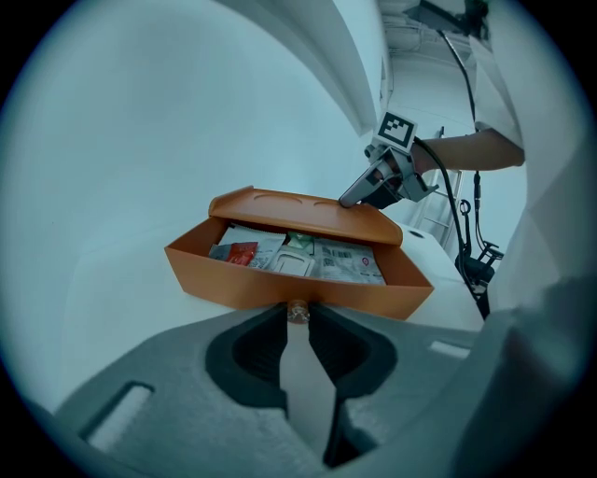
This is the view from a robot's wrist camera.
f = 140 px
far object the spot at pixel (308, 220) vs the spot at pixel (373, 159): The spot at pixel (373, 159)
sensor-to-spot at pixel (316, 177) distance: 732 millimeters
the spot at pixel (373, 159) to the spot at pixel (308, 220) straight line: 180 millimeters
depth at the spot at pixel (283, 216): 160 millimeters
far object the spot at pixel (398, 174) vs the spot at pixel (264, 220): The spot at pixel (398, 174)
